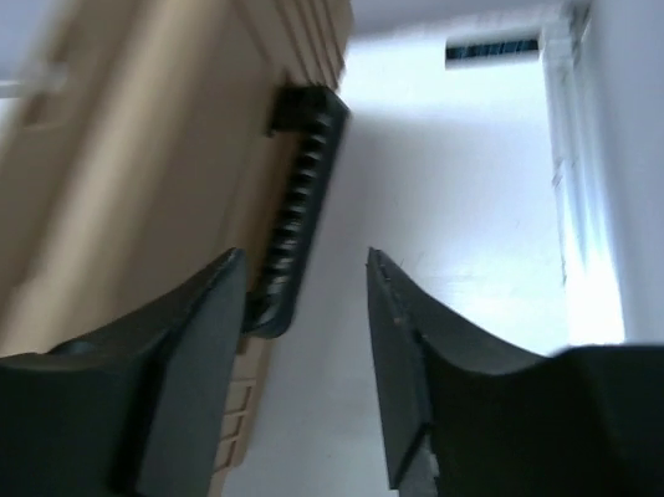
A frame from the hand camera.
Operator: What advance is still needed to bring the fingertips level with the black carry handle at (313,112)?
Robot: Approx. 12.8 centimeters.
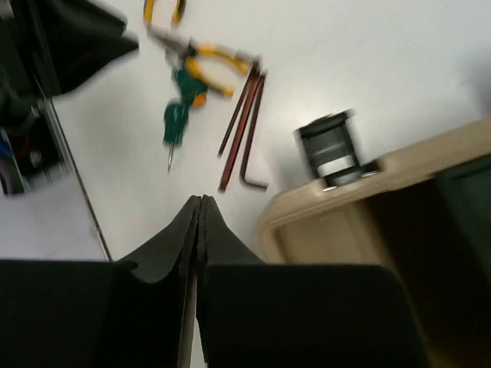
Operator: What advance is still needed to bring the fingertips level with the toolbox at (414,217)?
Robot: Approx. 13.4 centimeters.
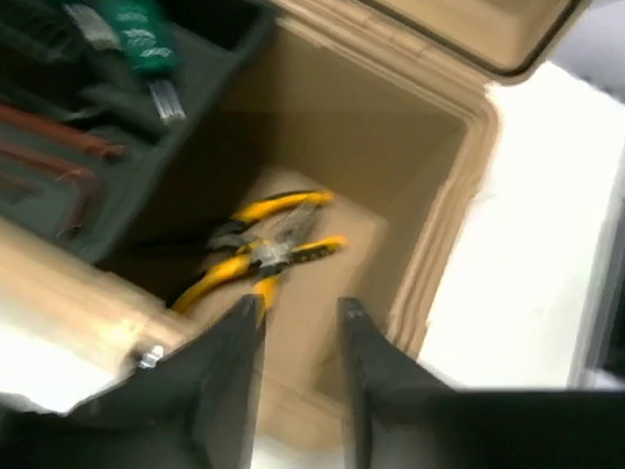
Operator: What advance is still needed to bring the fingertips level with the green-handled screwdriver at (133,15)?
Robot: Approx. 25.3 centimeters.
